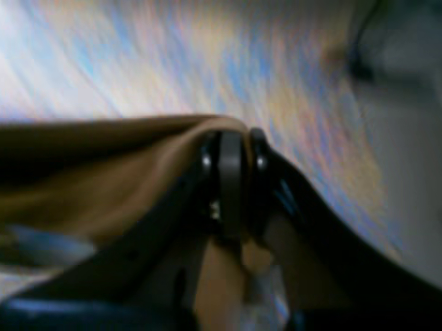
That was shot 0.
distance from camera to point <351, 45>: 48.1 cm
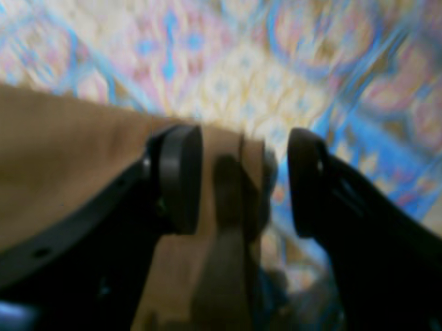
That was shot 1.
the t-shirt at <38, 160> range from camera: 19.1 cm
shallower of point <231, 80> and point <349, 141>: Point <349, 141>
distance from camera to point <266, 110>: 18.1 cm
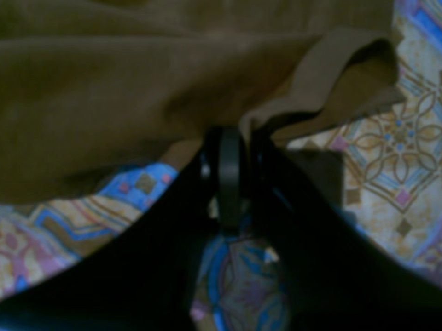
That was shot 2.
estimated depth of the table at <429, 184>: 12.2 cm
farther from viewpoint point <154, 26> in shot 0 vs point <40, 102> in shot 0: Point <154, 26> in shot 0
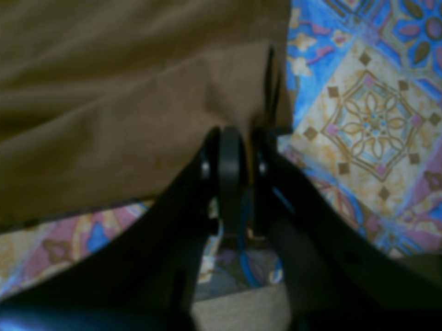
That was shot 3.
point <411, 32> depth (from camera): 17.2 cm
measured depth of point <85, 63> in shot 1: 21.7 cm
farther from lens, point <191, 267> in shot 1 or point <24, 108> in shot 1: Point <24, 108> in shot 1
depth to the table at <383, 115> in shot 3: 16.9 cm
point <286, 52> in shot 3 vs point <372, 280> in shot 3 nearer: Point <372, 280> in shot 3
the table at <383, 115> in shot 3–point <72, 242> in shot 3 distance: 21.5 cm
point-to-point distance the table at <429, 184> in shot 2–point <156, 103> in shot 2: 13.9 cm
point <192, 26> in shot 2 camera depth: 10.4 cm
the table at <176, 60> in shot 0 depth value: 41.1 cm
